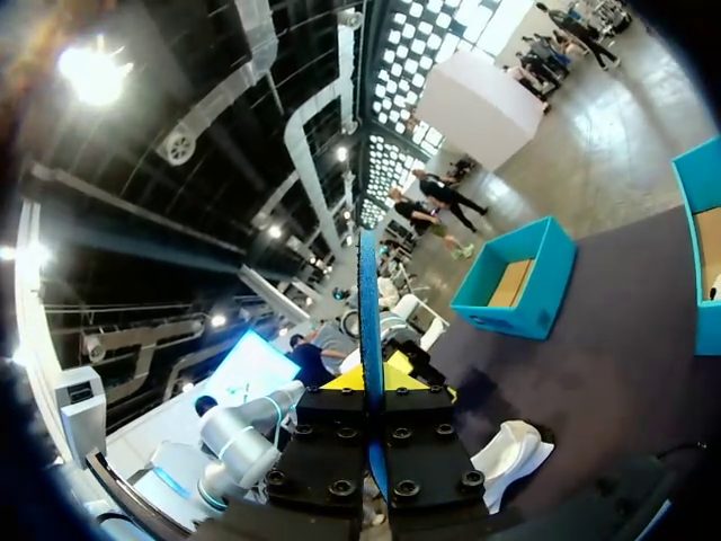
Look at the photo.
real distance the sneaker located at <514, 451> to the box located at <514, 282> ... 0.62m.
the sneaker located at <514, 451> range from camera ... 0.26m.
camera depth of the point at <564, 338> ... 0.40m.
